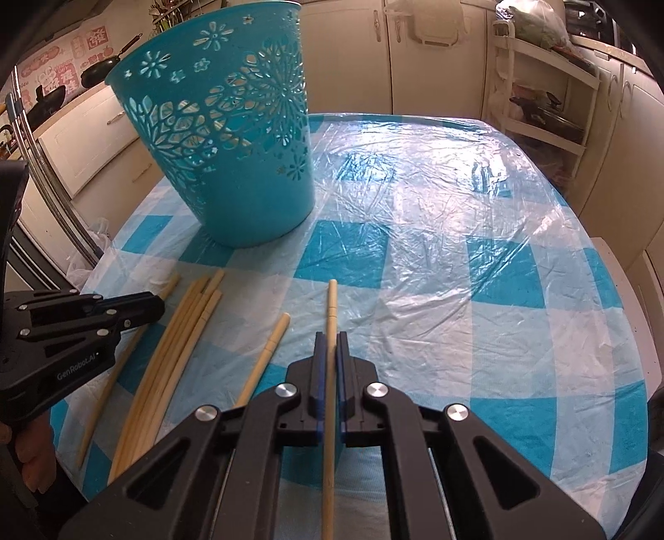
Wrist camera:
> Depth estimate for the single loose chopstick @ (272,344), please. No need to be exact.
13 centimeters.
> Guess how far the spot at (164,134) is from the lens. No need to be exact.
10 centimeters.
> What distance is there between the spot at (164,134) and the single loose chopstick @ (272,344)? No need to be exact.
13 centimeters.
